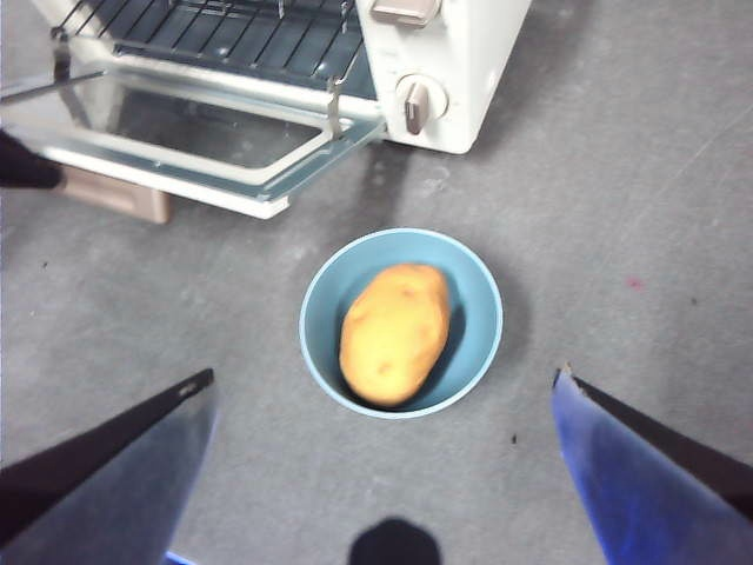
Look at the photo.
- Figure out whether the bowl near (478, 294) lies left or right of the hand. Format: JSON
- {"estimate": "right"}
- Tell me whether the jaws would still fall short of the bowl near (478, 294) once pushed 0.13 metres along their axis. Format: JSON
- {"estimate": true}
